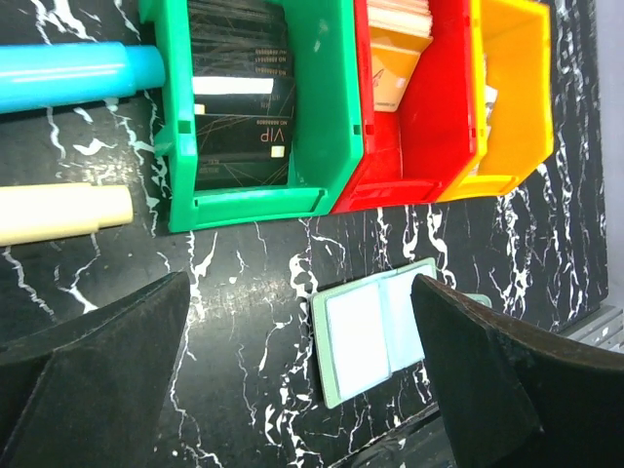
**nearer the camera? the surface at (67,235) or the surface at (536,172)**
surface at (67,235)

**What is the depth value of the surface at (327,36) (inches)? Just the number.**
10.0

**The surface at (407,159) is how far from the camera (inches)? Just the number.**
14.5

